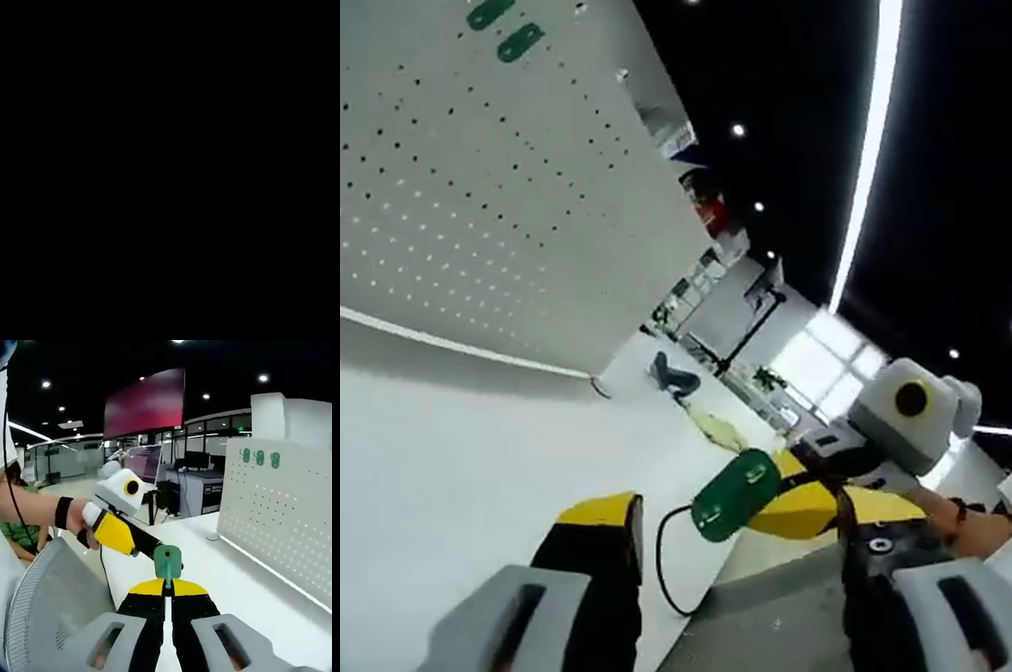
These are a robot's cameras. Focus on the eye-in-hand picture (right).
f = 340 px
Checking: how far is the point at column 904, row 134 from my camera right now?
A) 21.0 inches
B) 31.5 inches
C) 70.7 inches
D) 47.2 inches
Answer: C
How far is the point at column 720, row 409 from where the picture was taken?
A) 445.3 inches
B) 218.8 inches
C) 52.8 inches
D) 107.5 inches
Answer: C
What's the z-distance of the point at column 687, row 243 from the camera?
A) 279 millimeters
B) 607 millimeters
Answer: B
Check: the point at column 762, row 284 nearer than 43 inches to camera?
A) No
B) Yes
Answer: A
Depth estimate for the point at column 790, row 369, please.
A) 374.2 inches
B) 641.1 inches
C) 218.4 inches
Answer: C
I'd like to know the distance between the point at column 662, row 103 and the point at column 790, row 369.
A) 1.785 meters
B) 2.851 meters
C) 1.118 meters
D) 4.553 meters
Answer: D
